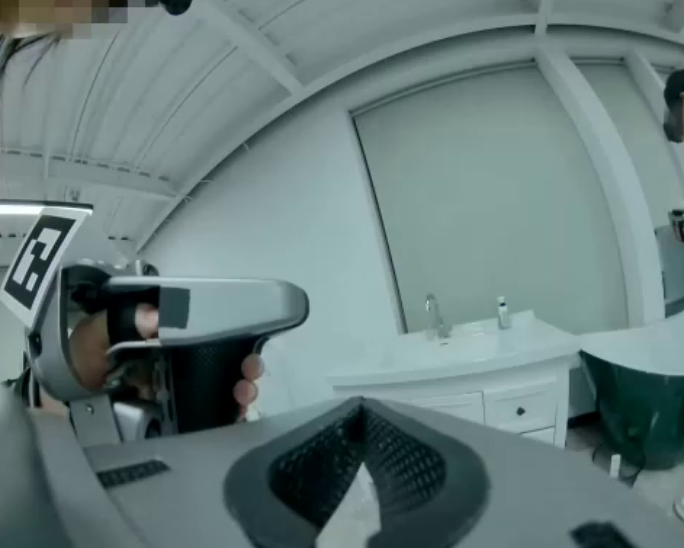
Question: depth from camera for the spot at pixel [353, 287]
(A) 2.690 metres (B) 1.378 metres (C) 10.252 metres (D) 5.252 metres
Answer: B

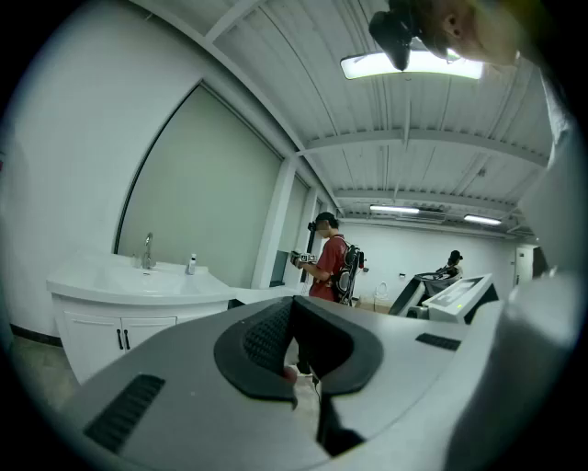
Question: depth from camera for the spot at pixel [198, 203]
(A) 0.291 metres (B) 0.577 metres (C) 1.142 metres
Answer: C

